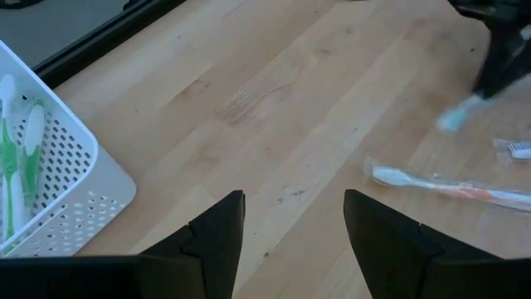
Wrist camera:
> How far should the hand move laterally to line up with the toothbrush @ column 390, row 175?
Right: 10.4 cm
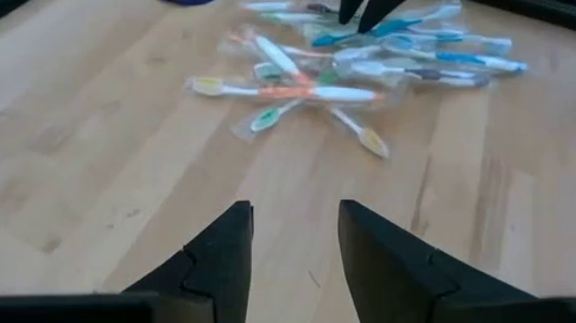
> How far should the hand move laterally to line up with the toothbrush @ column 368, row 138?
Right: 9.3 cm
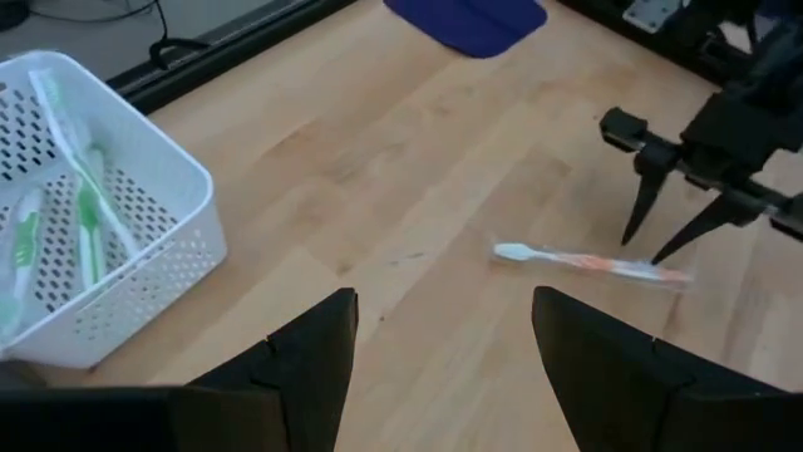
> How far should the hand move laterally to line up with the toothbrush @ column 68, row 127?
Left: 25.8 cm
